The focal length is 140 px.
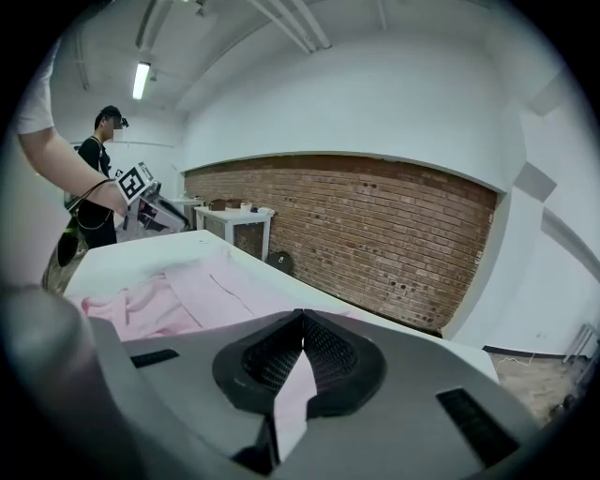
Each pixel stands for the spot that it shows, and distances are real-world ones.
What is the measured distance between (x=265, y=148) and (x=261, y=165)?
0.859ft

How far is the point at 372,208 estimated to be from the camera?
3.591ft

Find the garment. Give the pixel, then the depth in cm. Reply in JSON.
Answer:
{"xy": [179, 291], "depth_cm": 25.1}

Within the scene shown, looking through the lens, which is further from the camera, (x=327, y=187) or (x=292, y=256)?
(x=292, y=256)

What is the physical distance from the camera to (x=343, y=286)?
1.35 meters

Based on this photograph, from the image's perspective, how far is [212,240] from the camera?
22.63 inches

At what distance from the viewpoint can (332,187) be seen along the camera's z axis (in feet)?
4.04

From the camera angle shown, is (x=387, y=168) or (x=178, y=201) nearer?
(x=387, y=168)

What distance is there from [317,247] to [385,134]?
3.780 ft

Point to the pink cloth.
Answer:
[292,393]

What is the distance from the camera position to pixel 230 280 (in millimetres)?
338

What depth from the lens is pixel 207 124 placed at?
1.89 meters

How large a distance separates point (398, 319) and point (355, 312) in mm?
1275

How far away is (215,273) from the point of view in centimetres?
35.3

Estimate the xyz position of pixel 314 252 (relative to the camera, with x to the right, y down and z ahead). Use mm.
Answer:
(120, 102, 1443)

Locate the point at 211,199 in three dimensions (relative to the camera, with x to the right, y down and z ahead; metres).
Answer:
(-1.702, -0.812, 2.308)

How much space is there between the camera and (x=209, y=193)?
2322 millimetres

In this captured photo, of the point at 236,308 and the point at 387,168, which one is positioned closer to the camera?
the point at 236,308

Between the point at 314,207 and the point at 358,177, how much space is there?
1.610ft
